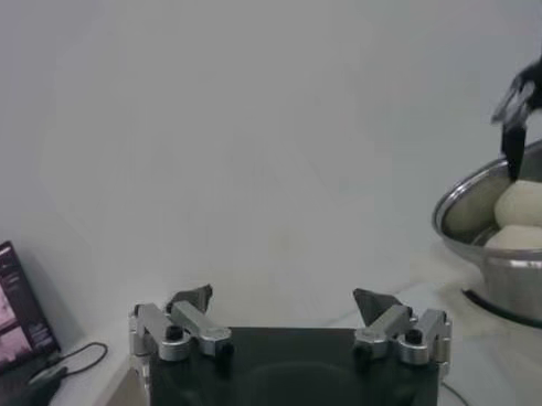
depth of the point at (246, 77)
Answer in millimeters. Around 668 mm
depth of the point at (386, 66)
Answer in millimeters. Around 643 mm
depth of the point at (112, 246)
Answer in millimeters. Around 745 mm
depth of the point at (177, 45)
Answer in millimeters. Around 669 mm
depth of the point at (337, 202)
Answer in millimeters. Around 696 mm
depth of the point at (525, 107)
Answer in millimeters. Around 320 mm
